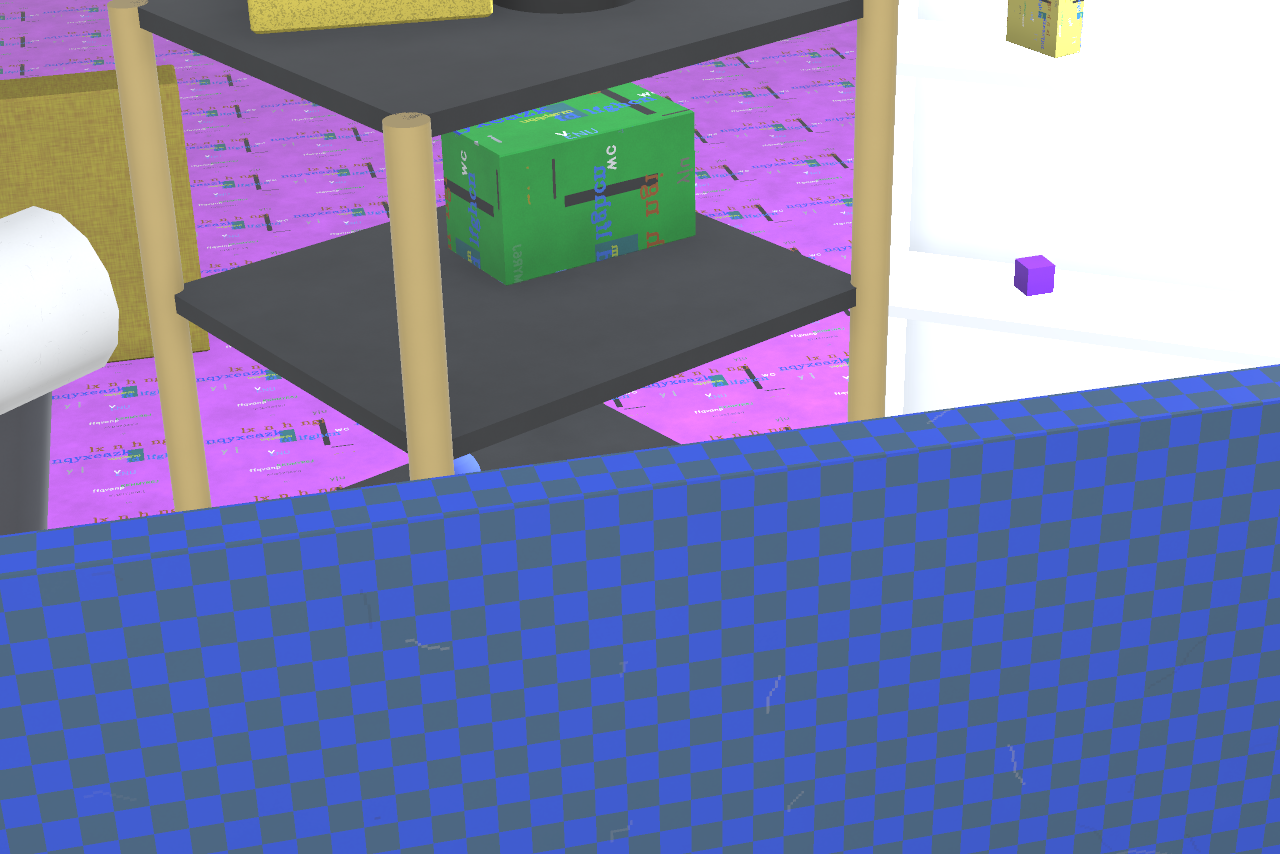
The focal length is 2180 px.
**distance from camera to the box seen at x=570, y=183?
[a] 85.9 inches [b] 44.8 inches**
b

**The point at x=659, y=189 or the point at x=18, y=20: which one is nearer the camera?
[a] the point at x=18, y=20 [b] the point at x=659, y=189**
b

**Distance of the point at x=166, y=32 from the lens?
[a] 345.5 inches [b] 84.2 inches [c] 41.5 inches [d] 170.5 inches**
c

**Which of the point at x=623, y=401 and the point at x=691, y=271 is the camera farther from?
[a] the point at x=691, y=271 [b] the point at x=623, y=401**
b

**I want to know how far the point at x=624, y=209 is from the camera.
[a] 23.7 inches [b] 45.8 inches [c] 171.3 inches [d] 88.6 inches**
b

